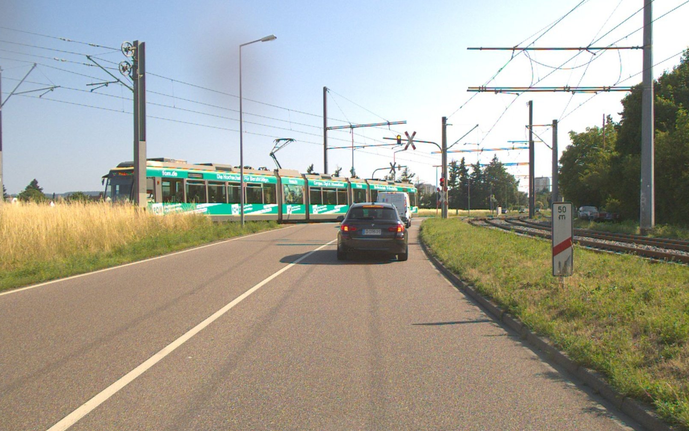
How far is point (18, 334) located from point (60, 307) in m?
1.97

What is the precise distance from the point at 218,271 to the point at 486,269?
5675mm

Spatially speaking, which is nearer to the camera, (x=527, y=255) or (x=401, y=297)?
(x=401, y=297)

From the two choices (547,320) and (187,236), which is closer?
(547,320)

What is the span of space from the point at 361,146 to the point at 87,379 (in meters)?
51.4

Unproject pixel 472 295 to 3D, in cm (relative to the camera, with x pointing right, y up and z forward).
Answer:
(211, -126, 1135)

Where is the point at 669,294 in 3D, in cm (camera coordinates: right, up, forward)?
(354, -82, 745)

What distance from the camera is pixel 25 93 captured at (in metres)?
31.1

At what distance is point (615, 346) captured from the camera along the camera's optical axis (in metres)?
6.02

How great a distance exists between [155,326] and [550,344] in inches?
183

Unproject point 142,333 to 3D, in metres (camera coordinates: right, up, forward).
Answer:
(-2.33, -1.29, 8.00)

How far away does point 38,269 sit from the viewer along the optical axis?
13769 mm

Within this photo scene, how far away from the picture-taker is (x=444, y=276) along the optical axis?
47.0 feet

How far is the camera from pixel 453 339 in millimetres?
7777

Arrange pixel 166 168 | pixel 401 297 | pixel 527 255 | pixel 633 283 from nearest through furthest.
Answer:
pixel 633 283 → pixel 401 297 → pixel 527 255 → pixel 166 168

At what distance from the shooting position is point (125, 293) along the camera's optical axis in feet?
37.3

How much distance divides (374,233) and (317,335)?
9.54m

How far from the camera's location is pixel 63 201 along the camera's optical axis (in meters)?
22.3

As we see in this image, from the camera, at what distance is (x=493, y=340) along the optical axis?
7.77 meters

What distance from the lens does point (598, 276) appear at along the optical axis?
994 centimetres

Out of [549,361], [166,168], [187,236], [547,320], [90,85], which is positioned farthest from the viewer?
[166,168]

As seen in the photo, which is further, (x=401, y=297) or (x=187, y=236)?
(x=187, y=236)

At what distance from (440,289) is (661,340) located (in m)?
6.05
